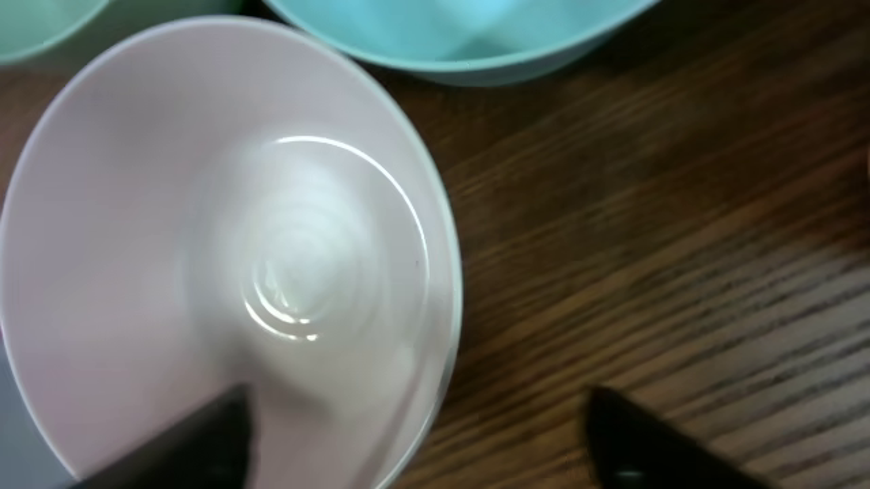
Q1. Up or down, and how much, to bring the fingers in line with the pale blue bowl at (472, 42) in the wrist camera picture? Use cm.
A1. up 7.1

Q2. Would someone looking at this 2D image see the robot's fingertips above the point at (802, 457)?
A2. yes

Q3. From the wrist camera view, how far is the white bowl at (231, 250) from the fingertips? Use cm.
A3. 9.2

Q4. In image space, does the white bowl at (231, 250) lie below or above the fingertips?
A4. above

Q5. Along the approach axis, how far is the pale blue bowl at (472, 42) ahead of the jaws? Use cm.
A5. 7.0

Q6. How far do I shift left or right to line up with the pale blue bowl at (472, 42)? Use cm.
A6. right 1.2

